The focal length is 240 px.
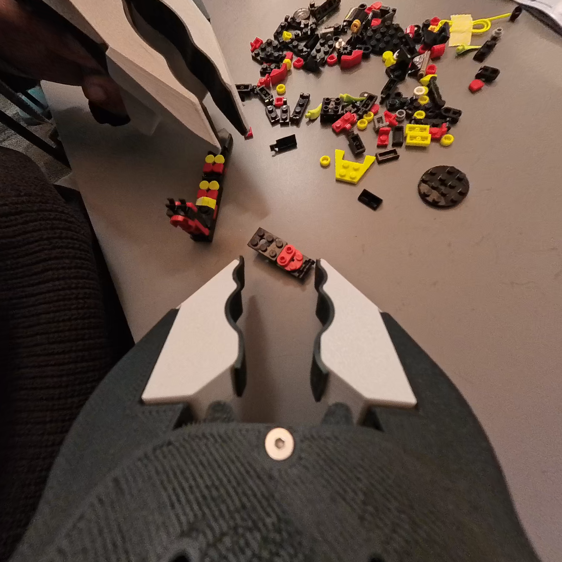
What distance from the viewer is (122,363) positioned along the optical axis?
7.1 cm

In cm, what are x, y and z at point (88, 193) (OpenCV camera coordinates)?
(-17.6, -8.0, 21.5)

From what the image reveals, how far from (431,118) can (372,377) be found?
0.689 ft

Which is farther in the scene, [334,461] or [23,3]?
[23,3]

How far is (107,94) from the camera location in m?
0.17

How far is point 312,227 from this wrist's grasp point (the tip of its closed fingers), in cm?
4.3

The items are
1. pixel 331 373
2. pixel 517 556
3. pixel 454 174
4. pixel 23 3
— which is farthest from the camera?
pixel 454 174

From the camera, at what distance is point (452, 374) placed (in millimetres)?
141

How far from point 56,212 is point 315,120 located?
205mm

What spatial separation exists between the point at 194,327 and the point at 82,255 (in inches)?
5.34

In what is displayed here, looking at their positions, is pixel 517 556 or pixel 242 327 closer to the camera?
pixel 517 556

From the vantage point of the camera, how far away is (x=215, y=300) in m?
0.10

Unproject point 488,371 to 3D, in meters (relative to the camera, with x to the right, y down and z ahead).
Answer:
(0.123, 0.053, 0.139)

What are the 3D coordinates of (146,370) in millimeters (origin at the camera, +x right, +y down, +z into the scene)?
(-39, 26, 69)

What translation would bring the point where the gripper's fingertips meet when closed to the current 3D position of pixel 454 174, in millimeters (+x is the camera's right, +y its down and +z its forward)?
(123, -61, 15)

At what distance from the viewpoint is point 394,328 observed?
0.276 feet

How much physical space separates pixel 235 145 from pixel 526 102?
0.23 m

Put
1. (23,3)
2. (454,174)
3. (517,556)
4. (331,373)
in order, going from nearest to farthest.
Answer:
1. (517,556)
2. (331,373)
3. (23,3)
4. (454,174)

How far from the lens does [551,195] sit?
15.7cm

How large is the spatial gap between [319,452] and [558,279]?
19.2 cm

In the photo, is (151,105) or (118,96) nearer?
(151,105)

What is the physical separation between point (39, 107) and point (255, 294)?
6.393 ft

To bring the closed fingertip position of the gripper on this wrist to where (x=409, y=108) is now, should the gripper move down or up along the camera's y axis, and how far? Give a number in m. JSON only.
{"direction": "up", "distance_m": 0.121}

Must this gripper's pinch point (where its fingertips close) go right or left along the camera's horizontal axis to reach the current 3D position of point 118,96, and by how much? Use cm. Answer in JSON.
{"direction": "left", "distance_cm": 12.0}

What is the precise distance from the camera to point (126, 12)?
0.397 feet

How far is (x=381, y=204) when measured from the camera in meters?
0.17

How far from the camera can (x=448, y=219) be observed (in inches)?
6.44
